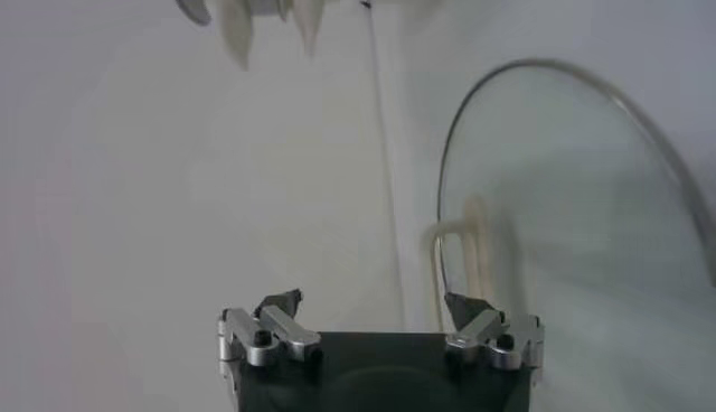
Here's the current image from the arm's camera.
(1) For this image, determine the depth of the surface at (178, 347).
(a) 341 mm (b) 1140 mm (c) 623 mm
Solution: c
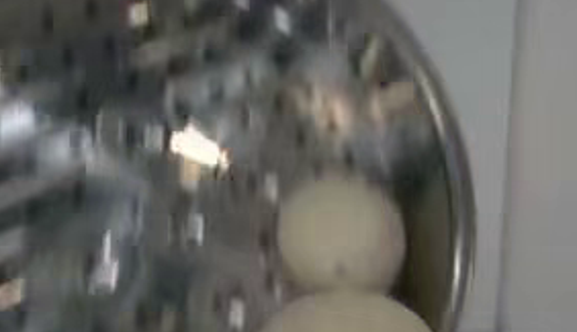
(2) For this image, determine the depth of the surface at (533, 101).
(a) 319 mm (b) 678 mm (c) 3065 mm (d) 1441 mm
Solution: b
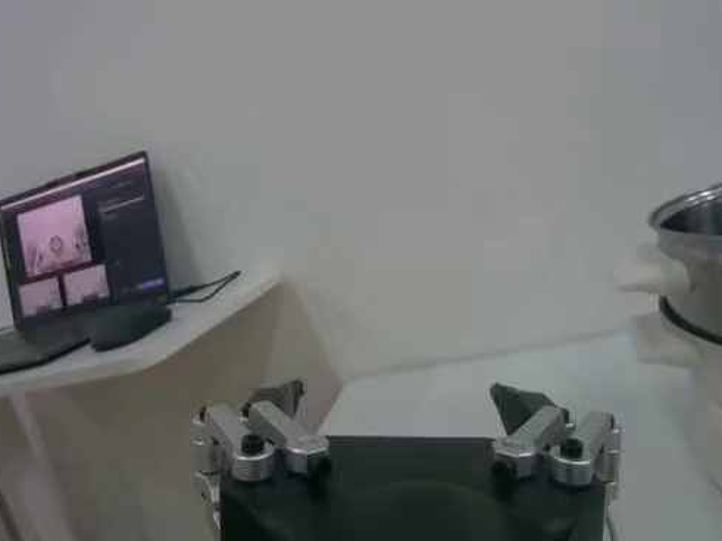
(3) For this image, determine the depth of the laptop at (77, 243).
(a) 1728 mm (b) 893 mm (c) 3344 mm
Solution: b
